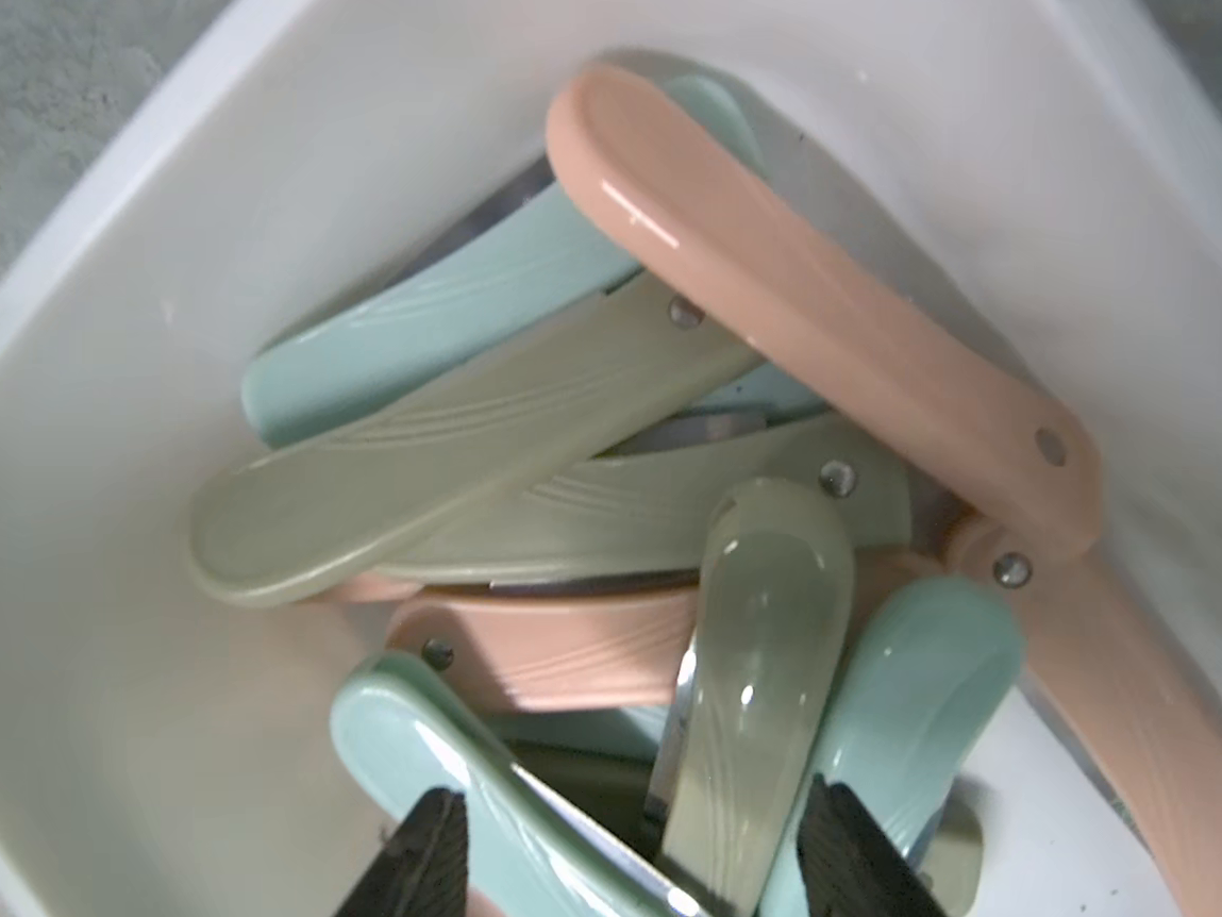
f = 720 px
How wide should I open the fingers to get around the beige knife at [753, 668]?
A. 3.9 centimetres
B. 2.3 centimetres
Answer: B
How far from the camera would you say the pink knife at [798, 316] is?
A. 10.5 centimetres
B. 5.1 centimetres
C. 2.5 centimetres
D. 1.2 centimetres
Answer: A
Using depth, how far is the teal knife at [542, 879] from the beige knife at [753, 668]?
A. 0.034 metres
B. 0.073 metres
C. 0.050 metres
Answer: C
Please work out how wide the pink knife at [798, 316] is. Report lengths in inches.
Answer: 0.7 inches
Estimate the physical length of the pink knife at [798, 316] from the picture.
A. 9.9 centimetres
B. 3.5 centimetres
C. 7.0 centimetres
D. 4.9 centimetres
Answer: A
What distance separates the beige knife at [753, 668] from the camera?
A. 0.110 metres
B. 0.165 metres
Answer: A
